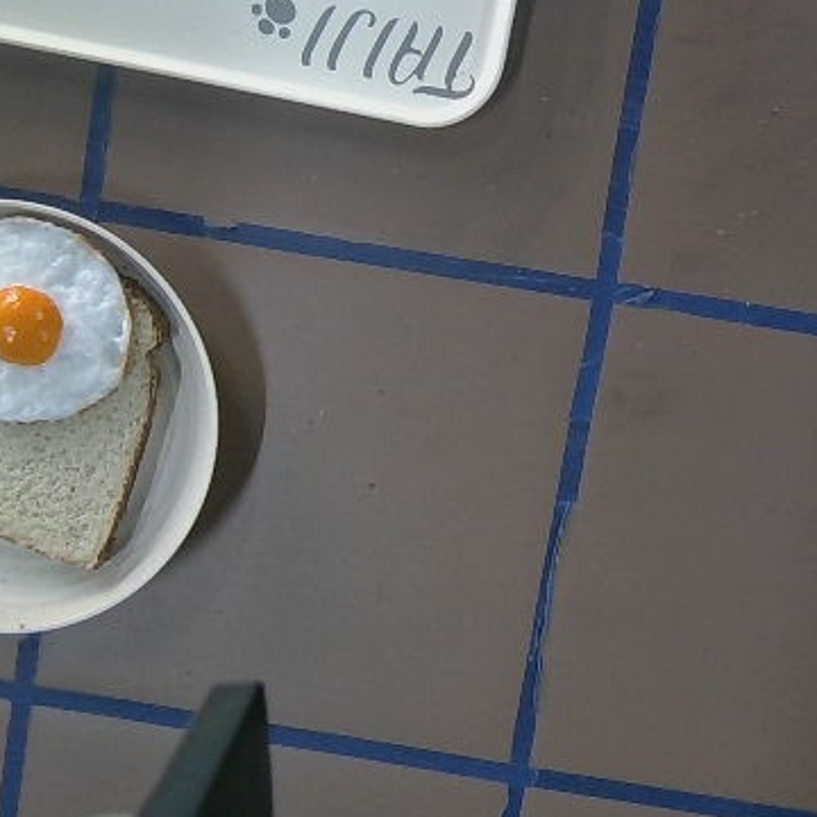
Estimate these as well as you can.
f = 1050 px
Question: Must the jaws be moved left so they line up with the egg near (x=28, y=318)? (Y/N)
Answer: Y

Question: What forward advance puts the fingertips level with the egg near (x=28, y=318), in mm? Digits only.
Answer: 307

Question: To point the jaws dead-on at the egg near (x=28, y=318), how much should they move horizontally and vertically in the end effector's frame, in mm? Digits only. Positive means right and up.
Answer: (-223, 31)

